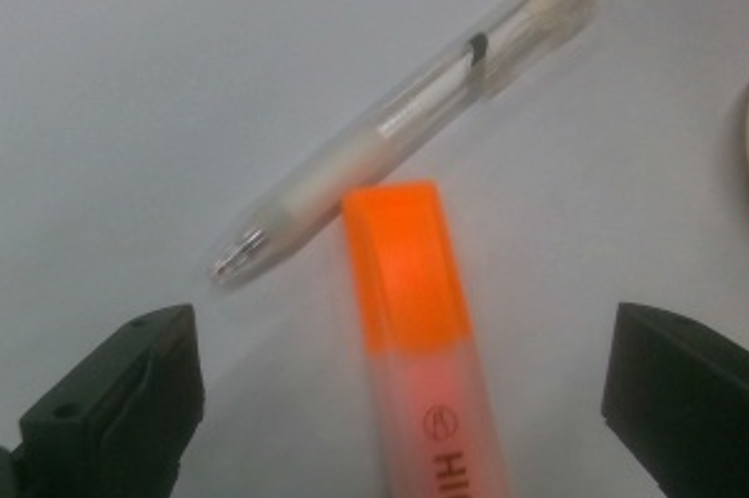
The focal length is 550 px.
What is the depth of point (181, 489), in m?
0.121
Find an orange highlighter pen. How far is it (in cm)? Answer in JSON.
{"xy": [419, 376], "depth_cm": 11.7}
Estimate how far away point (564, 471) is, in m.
0.128
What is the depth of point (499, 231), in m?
0.141
